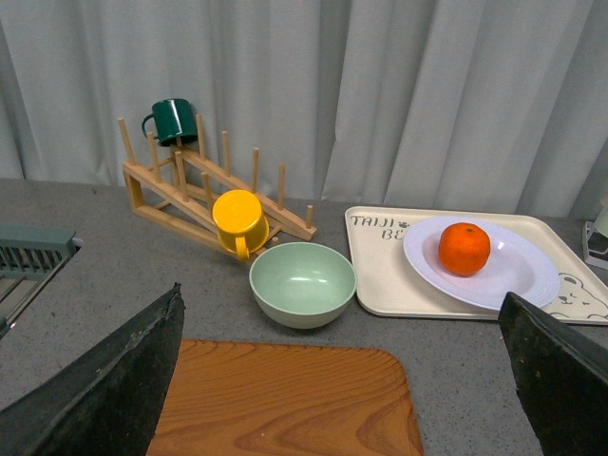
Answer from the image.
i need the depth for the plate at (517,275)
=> about 23.3 in
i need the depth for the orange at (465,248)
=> about 21.2 in
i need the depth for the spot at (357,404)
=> about 15.2 in
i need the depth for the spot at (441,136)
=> about 26.4 in
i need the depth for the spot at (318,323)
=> about 17.5 in
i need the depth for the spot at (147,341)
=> about 3.1 in
